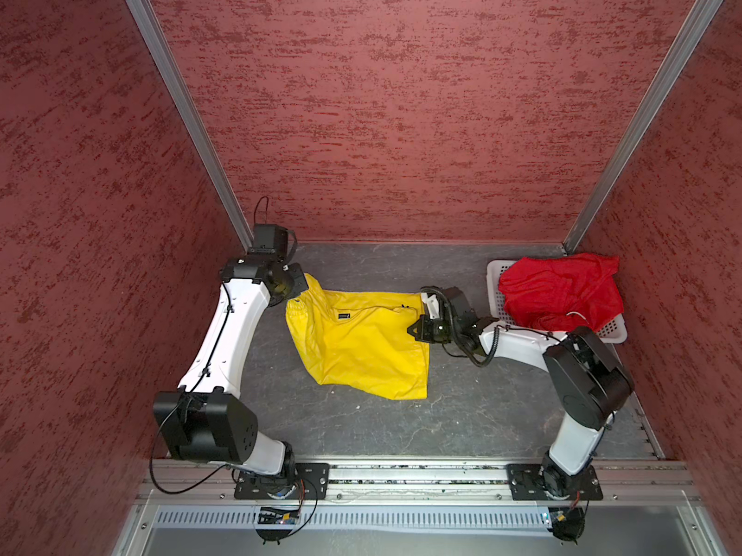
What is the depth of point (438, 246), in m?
1.247
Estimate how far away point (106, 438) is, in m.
0.652
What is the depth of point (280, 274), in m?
0.599
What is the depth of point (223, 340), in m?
0.464
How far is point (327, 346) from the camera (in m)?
0.957
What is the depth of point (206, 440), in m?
0.440
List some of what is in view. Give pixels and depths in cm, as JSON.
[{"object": "white perforated cable duct", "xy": [167, 520], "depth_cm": 70.9}]
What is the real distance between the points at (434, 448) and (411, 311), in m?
0.379
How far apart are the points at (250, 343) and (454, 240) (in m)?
0.908
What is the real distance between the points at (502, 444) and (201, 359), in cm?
70.0
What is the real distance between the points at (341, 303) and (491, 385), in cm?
50.8
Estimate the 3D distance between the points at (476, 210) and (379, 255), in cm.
37.7
